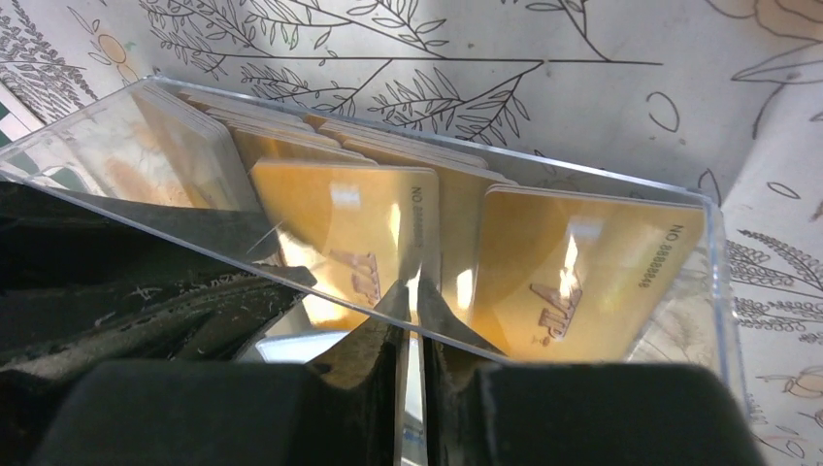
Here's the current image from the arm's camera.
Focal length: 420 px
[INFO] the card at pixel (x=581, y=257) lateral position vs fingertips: right 5 cm
